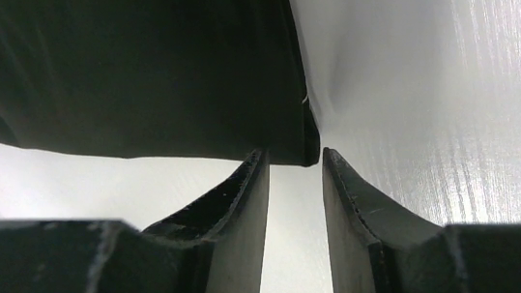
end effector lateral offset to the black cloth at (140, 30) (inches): left by 2.6
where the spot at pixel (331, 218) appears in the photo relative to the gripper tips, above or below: below
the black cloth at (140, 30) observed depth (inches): 6.4
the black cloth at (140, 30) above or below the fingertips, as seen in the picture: above
